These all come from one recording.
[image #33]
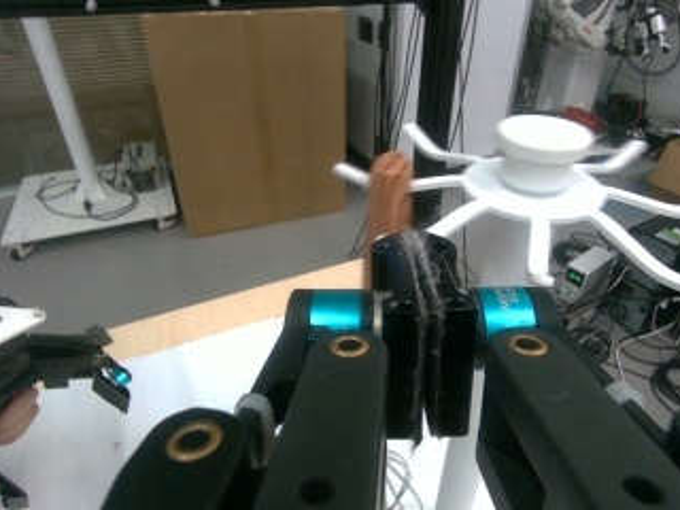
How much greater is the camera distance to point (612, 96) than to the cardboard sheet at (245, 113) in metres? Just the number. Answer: 1.02
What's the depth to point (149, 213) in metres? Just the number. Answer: 2.03
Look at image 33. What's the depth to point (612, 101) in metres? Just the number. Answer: 2.84
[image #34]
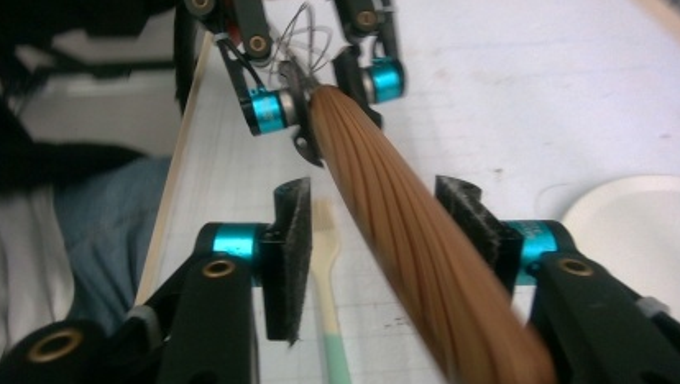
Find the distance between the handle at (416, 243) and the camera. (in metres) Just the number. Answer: 0.07
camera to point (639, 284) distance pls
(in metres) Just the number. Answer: 0.22
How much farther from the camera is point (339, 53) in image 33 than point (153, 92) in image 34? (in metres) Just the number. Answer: 0.45
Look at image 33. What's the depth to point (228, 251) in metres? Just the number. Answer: 1.94
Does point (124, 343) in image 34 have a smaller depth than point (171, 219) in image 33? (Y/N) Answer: Y
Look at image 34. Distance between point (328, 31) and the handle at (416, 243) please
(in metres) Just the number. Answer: 0.39
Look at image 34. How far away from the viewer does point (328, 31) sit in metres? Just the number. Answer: 0.41
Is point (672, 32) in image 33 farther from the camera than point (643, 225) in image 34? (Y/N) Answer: Y
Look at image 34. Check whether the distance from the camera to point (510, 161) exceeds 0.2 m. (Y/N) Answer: Y
